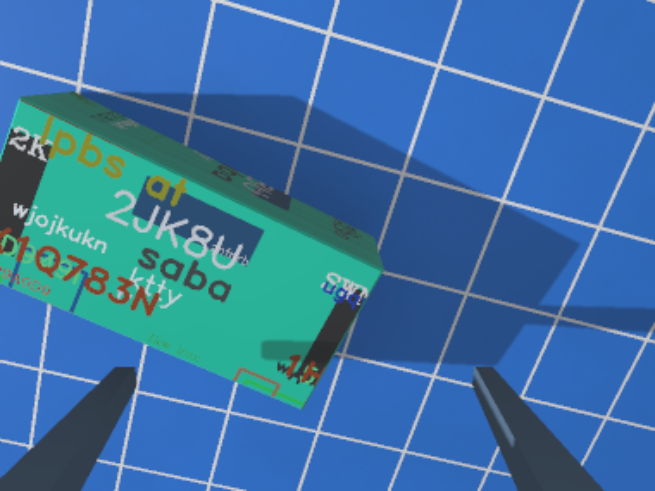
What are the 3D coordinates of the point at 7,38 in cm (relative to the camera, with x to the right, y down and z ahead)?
(-11.0, -7.1, 16.2)

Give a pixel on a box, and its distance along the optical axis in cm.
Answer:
(171,247), 15.4 cm

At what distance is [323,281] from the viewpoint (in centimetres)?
15.9

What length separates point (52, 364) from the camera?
20.7 cm

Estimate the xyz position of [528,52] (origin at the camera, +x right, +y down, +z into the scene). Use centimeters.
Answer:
(7.0, -6.8, 16.6)

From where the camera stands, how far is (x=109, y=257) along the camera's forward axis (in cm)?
15.5

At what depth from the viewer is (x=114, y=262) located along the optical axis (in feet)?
0.51

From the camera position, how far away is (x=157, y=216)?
0.15 metres

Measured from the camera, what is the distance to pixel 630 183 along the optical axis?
0.18 metres

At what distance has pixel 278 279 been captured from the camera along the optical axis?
15.8 centimetres

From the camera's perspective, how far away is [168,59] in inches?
6.50
